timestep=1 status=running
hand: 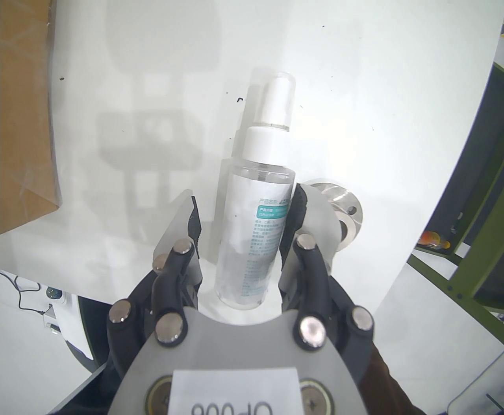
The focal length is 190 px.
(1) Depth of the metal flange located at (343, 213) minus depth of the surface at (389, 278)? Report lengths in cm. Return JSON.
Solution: {"result_cm": -2.5}
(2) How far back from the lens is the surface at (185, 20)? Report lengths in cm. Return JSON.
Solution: {"result_cm": 10.6}
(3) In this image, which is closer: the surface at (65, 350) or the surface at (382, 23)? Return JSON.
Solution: {"result": "surface at (382, 23)"}
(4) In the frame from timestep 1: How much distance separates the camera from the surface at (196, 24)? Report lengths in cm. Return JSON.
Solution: {"result_cm": 10.6}
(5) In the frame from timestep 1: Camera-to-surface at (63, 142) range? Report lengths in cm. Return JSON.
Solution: {"result_cm": 13.1}
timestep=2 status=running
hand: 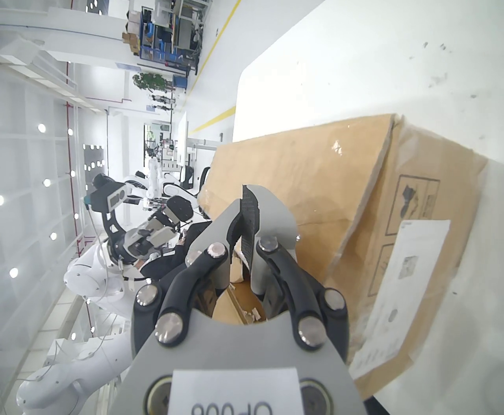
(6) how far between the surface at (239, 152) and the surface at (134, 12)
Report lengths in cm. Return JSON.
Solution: {"result_cm": 629.2}
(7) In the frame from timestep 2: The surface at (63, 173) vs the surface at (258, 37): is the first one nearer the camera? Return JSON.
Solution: {"result": false}
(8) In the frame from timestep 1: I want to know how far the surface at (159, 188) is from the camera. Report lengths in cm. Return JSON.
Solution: {"result_cm": 13.9}
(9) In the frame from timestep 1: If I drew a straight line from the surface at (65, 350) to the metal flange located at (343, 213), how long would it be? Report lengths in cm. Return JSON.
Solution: {"result_cm": 168.7}
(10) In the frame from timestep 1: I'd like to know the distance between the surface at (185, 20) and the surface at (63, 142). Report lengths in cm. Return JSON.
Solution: {"result_cm": 11.9}
